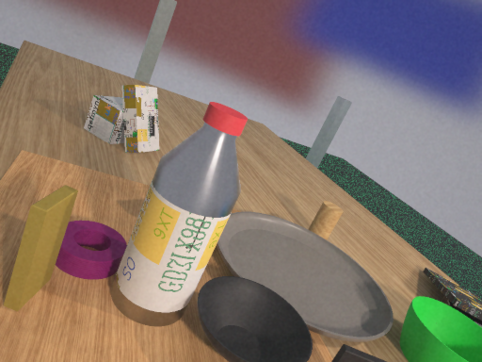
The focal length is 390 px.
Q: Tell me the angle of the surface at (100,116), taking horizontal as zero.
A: 90 degrees
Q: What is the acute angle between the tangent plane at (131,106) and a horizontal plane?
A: 89 degrees
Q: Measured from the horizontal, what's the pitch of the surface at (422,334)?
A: 81 degrees
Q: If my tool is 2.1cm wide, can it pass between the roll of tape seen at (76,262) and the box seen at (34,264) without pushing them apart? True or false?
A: false
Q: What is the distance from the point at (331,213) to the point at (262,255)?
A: 15.1cm
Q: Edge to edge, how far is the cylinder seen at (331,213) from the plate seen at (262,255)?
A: 0.7cm
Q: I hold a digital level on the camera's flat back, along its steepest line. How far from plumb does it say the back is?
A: 18 degrees
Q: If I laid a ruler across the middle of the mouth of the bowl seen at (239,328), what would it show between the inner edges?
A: 9.9cm
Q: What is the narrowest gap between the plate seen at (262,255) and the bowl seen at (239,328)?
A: 1.2cm
